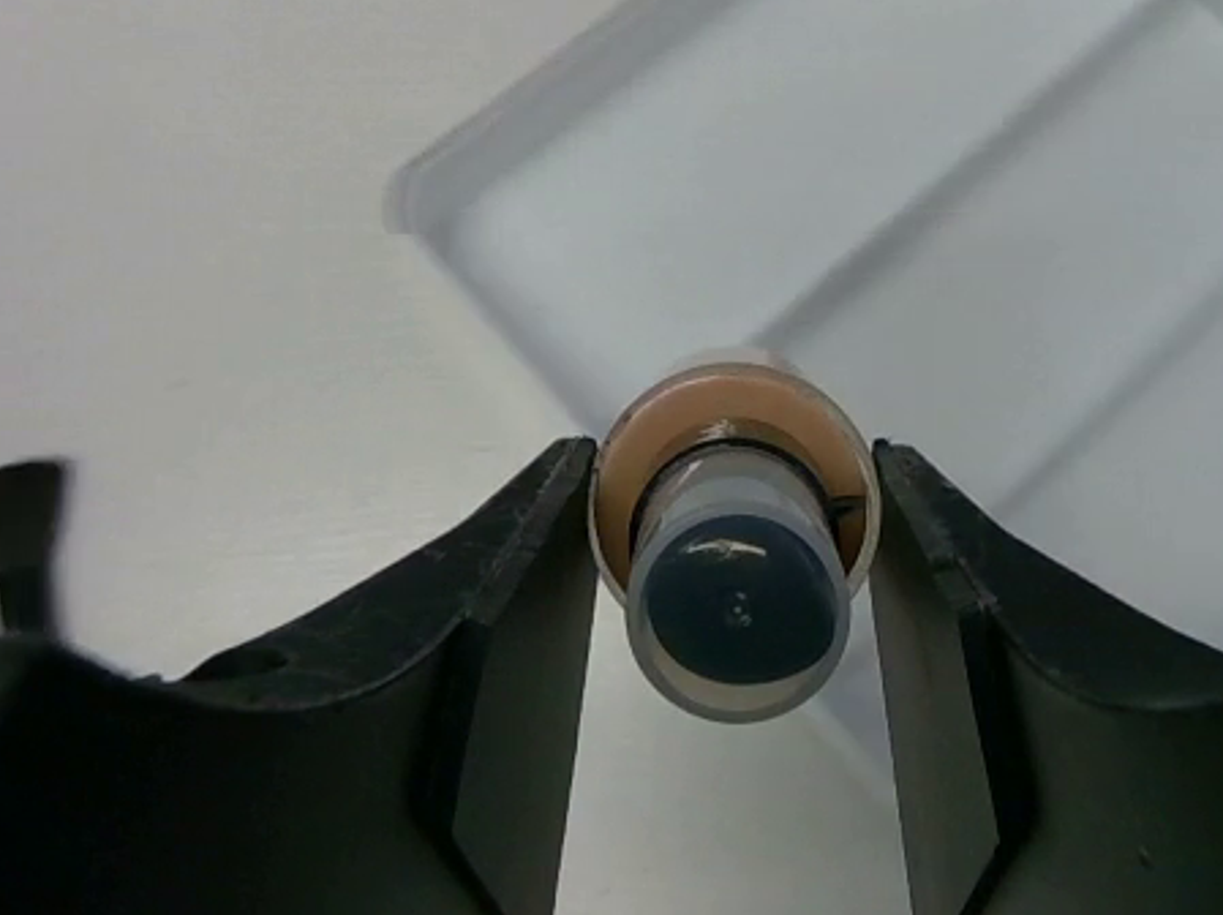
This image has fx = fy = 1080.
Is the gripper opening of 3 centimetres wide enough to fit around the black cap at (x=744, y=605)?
yes
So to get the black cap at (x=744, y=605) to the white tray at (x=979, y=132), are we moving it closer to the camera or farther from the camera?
farther
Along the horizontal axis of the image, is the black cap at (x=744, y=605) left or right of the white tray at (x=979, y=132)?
left
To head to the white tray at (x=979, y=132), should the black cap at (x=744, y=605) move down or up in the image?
up
